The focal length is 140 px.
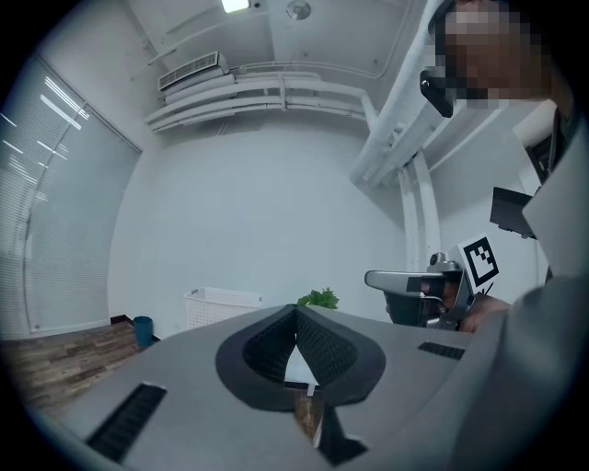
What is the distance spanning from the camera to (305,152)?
1342mm

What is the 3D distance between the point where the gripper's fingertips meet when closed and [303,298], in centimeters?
80.0

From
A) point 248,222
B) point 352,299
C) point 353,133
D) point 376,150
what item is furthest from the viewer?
point 353,133

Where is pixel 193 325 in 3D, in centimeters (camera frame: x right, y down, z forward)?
(-45.1, 40.4, 48.7)

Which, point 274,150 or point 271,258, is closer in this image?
point 271,258

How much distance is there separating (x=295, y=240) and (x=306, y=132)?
4.234 feet

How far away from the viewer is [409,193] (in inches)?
32.66

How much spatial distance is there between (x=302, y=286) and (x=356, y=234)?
65.2 centimetres

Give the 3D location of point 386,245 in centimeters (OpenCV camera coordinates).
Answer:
(86.6, 7.8, 113.0)

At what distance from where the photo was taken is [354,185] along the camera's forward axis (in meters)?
1.25

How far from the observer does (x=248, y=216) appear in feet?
4.00

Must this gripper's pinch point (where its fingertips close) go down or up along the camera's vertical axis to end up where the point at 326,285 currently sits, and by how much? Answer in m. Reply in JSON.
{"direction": "down", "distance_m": 0.348}

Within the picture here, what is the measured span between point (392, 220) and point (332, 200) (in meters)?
0.63

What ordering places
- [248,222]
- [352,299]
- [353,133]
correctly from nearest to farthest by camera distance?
[352,299] < [248,222] < [353,133]

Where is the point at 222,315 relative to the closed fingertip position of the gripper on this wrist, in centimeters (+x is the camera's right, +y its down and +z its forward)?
(-31.9, 29.3, 41.5)

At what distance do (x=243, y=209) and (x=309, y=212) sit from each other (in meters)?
0.61

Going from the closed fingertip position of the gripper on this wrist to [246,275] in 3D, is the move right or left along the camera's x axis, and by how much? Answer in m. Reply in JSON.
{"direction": "left", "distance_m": 0.404}

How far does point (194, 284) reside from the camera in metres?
1.12

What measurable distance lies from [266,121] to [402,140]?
158.9cm

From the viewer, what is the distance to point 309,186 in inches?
49.48

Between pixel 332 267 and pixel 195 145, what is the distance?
89.48 inches

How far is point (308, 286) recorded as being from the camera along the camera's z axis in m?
1.08

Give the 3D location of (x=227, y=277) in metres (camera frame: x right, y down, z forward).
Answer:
(-0.570, 0.357, 1.122)

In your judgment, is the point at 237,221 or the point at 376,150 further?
the point at 237,221

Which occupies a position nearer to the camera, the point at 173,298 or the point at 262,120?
the point at 173,298

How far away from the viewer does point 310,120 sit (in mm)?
1456

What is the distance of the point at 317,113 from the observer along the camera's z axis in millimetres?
1484
